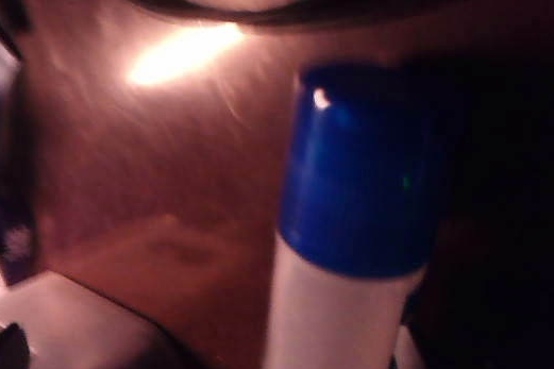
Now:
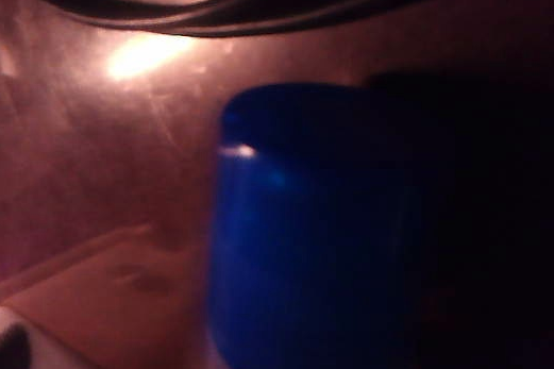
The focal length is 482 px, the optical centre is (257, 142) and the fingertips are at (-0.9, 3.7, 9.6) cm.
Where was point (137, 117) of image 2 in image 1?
[207, 99]
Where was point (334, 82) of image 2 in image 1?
[375, 65]
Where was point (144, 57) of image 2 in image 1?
[219, 50]
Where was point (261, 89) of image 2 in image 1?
[322, 69]
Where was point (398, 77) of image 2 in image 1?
[425, 60]
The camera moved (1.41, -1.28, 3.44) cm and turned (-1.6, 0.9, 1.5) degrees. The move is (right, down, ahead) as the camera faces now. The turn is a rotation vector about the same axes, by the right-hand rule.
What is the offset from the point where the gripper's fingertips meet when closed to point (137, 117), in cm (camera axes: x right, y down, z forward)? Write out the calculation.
In image 1: (207, 99)
Lens distortion: small
With the camera's turn undone = (207, 99) rotated by (1.6, -0.9, -1.5) degrees = (198, 87)
Parallax in x = 198 - 137 = 61 px
Pixels from centre = 198 - 257 = -59 px
Depth = (focal length * move right - pixels from centre * move ahead) / parallax = (482 * 1.41 - (-59) * 3.44) / 61 = (679.62 - (-202.96)) / 61 = 882.58 / 61 = 14.5 cm
Right of the camera = (x - centre x) * depth / focal length = (137 - 257) * 14.5 / 482 = -3.6 cm
Down from the camera = (y - centre y) * depth / focal length = (117 - 142) * 14.5 / 482 = -0.8 cm
Offset = (right, down, depth) - fingertips = (-3.6, -0.8, 14.5) - (-0.9, 3.7, 9.6) = (-2.7, -4.5, 4.9) cm
Is that point where the fingertips would close? no
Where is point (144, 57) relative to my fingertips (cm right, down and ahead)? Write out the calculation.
In image 1: (219, 50)
Lens distortion: small
With the camera's turn undone = (219, 50) rotated by (1.6, -0.9, -1.5) degrees = (209, 37)
Parallax in x = 209 - 144 = 65 px
Pixels from centre = 209 - 257 = -48 px
Depth = (focal length * move right - pixels from centre * move ahead) / parallax = (482 * 1.41 - (-48) * 3.44) / 65 = (679.62 - (-165.12)) / 65 = 844.74 / 65 = 13.0 cm
Right of the camera = (x - centre x) * depth / focal length = (144 - 257) * 13.0 / 482 = -3.0 cm
Down from the camera = (y - centre y) * depth / focal length = (57 - 142) * 13.0 / 482 = -2.3 cm
Offset = (right, down, depth) - fingertips = (-3.0, -2.3, 13.0) - (-0.9, 3.7, 9.6) = (-2.1, -6.0, 3.4) cm
Is that point where the fingertips would close? no
